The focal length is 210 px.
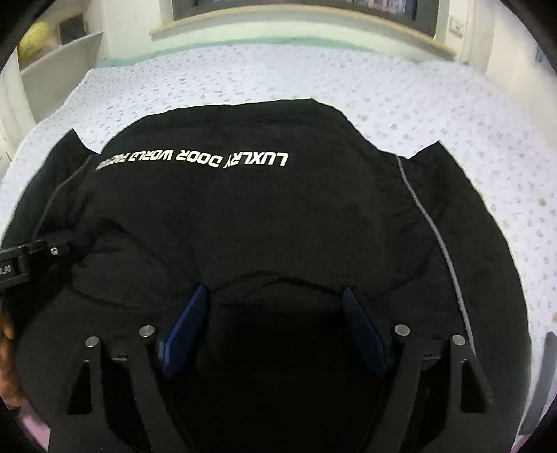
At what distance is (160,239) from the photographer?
12.2 cm

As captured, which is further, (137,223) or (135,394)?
(137,223)

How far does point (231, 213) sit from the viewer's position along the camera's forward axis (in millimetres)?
125

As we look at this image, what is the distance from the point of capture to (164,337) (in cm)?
7.0

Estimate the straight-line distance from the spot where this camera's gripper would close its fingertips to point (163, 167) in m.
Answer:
0.120

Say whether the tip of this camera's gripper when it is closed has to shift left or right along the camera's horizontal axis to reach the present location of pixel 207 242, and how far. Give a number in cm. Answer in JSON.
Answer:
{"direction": "left", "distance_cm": 4.0}

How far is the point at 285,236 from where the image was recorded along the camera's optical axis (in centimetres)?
11.9

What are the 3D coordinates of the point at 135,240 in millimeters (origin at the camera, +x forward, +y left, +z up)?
(125, 96, -3)

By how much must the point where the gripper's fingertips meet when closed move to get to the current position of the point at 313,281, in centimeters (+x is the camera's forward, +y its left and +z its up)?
(-1.6, -2.0, 1.2)

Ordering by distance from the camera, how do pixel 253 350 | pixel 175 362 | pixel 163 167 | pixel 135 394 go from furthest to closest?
pixel 163 167 → pixel 253 350 → pixel 175 362 → pixel 135 394

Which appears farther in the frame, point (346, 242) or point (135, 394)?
point (346, 242)

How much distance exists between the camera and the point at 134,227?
0.123 metres

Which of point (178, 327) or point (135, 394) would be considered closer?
point (135, 394)

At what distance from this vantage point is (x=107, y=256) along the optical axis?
11.9 cm

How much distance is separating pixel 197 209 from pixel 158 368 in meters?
0.095

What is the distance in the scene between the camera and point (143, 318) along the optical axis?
10.4cm

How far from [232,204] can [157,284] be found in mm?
67

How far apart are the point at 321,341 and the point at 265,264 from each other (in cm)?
5.1

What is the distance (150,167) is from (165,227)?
0.054 m

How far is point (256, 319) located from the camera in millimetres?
103

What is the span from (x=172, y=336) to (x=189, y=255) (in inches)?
2.25

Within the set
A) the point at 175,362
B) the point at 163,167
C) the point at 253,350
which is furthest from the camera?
the point at 163,167

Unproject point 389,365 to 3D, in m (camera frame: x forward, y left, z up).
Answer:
(0.061, -0.043, -0.048)

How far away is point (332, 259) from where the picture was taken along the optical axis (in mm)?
117

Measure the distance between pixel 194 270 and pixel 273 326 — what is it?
0.055 m

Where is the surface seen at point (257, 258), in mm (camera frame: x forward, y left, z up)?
(116, 10, -12)

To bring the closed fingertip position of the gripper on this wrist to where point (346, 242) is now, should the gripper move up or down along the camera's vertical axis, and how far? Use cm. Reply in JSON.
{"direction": "up", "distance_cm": 3.3}
